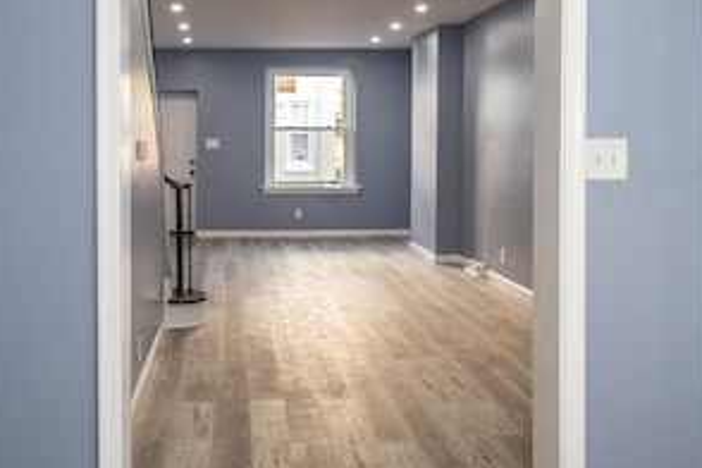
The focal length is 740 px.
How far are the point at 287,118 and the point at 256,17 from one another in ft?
8.94

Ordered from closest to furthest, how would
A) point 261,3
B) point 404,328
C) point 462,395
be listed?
point 462,395, point 404,328, point 261,3

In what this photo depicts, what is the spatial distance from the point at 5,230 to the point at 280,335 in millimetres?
3310

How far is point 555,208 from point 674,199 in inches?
14.4

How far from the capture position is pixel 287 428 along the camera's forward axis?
12.1 ft

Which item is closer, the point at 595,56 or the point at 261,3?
the point at 595,56

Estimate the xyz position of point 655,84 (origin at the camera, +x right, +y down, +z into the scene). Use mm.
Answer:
(934, -474, 2378)

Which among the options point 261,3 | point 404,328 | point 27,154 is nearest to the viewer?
point 27,154

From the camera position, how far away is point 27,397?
7.40ft

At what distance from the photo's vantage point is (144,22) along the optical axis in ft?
11.8

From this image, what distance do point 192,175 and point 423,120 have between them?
3273 millimetres

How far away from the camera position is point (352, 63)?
10.1 metres

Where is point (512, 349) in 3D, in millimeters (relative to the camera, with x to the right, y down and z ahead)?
(1030, 731, 5143)

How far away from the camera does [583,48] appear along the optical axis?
7.62 ft

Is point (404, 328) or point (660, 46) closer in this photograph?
point (660, 46)

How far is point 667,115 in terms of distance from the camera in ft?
7.86

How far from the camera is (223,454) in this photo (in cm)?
336

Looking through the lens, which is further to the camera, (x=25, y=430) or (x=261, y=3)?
(x=261, y=3)

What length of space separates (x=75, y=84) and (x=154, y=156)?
2.50 meters

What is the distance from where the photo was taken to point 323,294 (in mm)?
6724

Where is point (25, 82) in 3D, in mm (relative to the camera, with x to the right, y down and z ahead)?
(-1001, -464, 2140)

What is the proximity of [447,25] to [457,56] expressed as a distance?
0.38m

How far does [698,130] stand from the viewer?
95.0 inches
